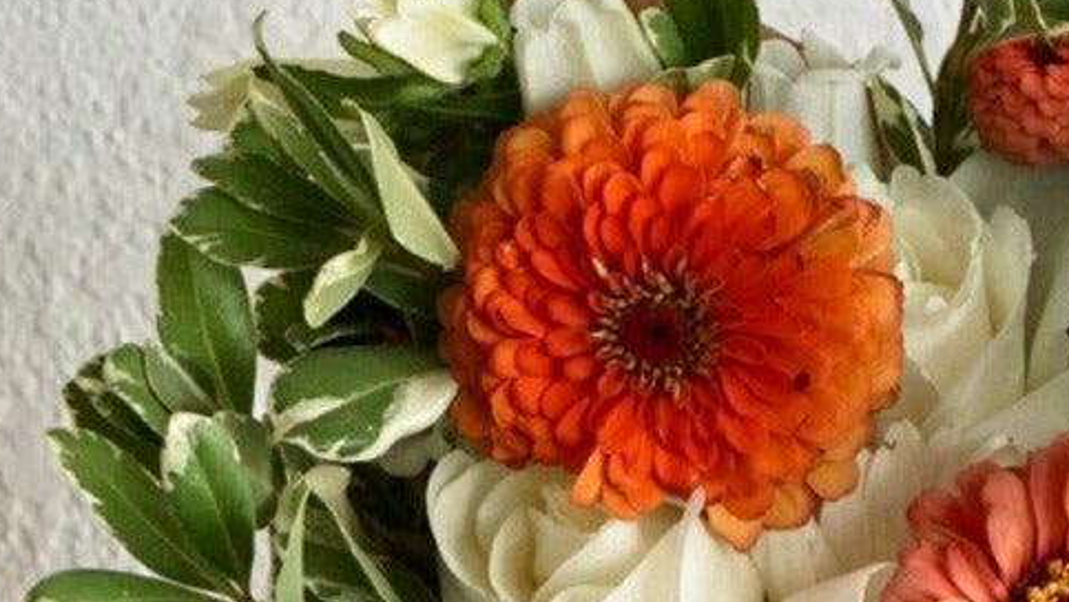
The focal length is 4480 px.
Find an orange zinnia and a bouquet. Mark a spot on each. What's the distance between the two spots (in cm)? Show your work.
Orange zinnia: pixel (676, 306), depth ≈ 71.0 cm
Bouquet: pixel (875, 423), depth ≈ 73.6 cm
Gap across the image ≈ 3.6 cm
Depth gap = 73.6 - 71.0 = 2.6 cm
Total distance = √(gap across the image² + depth gap²) = √(3.6² + 2.6²) = 4.4 cm
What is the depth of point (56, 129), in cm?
99.8
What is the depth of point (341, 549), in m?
0.759
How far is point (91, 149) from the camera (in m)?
0.998
